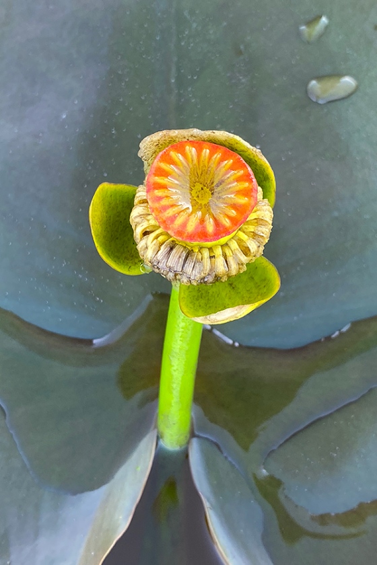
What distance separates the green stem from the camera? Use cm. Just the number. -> 11.8
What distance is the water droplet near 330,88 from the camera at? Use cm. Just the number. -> 11.7
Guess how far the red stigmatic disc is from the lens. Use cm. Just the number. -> 9.0
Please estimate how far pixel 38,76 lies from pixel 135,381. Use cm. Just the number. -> 6.0
